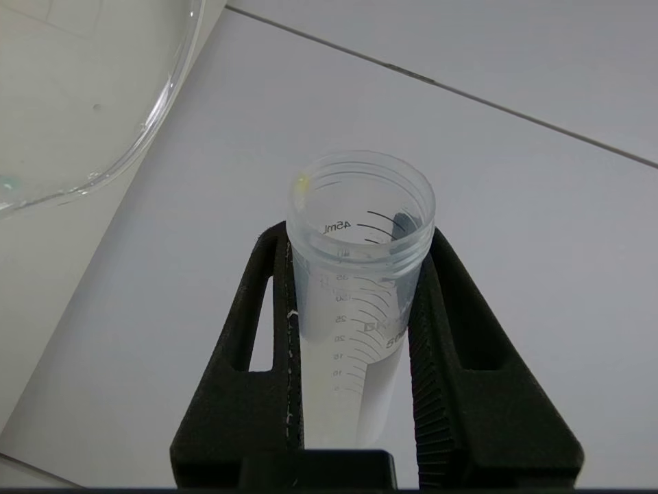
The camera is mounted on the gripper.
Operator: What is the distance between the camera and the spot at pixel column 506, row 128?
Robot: roughly 39.8 cm
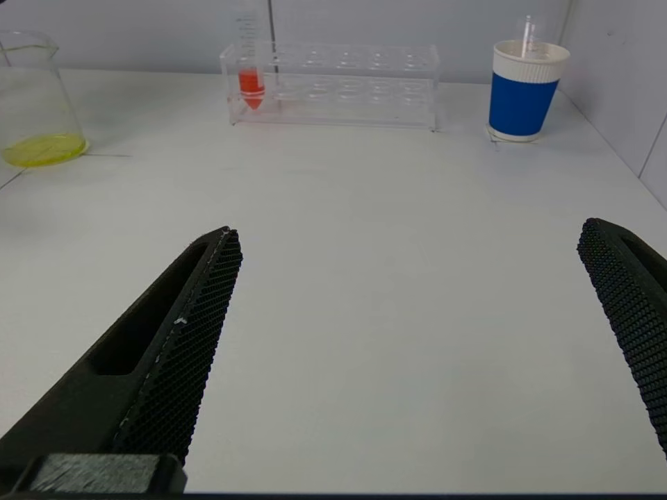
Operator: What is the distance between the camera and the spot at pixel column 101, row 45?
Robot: roughly 68.8 cm
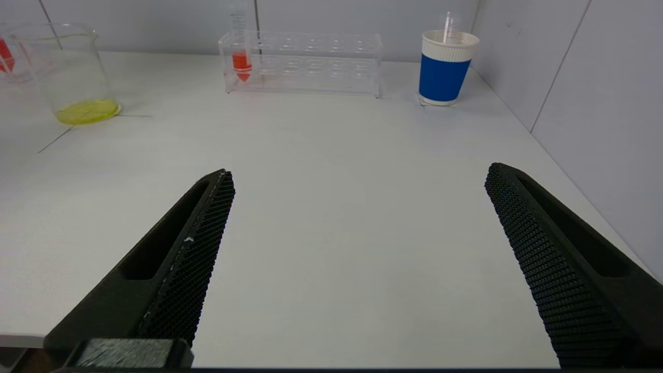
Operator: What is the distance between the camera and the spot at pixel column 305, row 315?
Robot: roughly 23.1 cm
